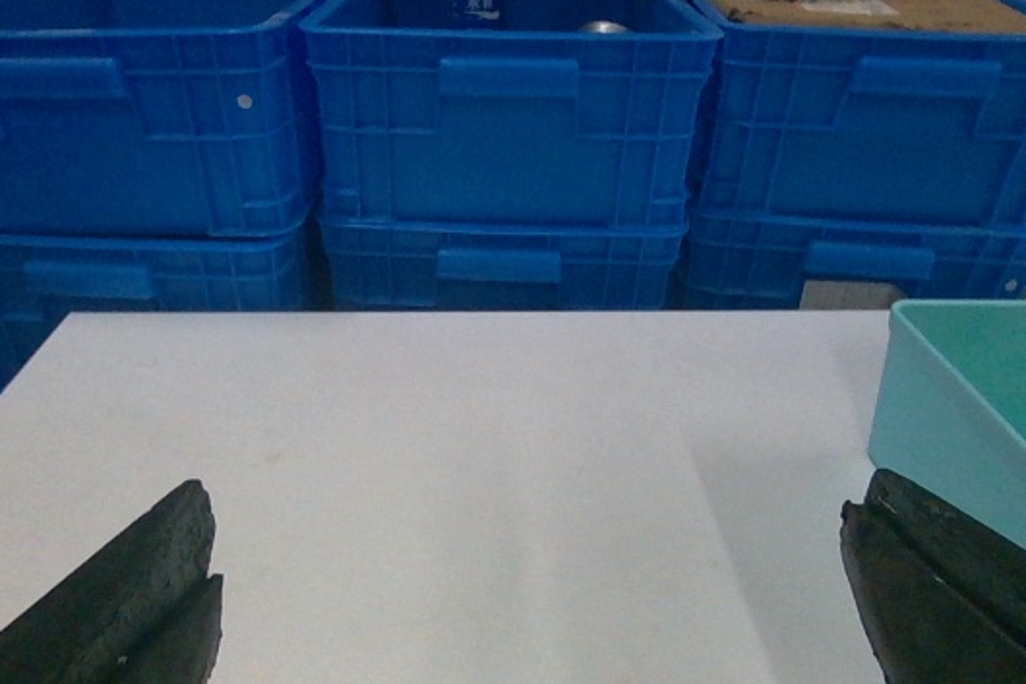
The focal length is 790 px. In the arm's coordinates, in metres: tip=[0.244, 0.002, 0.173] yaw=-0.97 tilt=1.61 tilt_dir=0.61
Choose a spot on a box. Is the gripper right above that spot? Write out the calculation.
Box: pixel (974, 413)
Going straight down, the gripper lands: below the image
Offset right in the image ≈ 0.224 m
Offset up in the image ≈ 0.217 m
Image right, in the arm's axes = (cos(yaw), sin(yaw)) = (cos(-0.97), sin(-0.97)) = (0.565, -0.825)
Image up, in the arm's axes = (-sin(yaw), cos(yaw)) = (0.825, 0.565)
Move = offset right × image right + offset up × image up = 0.224 × (0.565, -0.825) + 0.217 × (0.825, 0.565) = (0.306, -0.062) m
New position = tip + move = (0.244, 0.002) + (0.306, -0.062) = (0.550, -0.060) m
Length of the move = √(0.306² + (-0.062)²) = 0.312 m
Lined up (within 0.02 m)? 0.312 ≥ 0.02, so no
